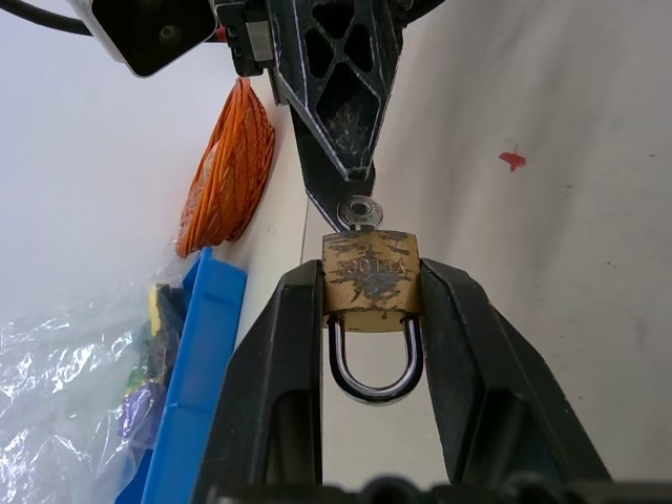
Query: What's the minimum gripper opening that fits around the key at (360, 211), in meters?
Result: 0.011 meters.
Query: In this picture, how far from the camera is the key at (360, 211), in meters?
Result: 0.104 meters.
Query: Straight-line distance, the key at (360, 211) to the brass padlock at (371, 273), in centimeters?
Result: 2.0 centimeters.
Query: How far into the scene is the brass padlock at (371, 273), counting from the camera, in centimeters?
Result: 9.1 centimeters.
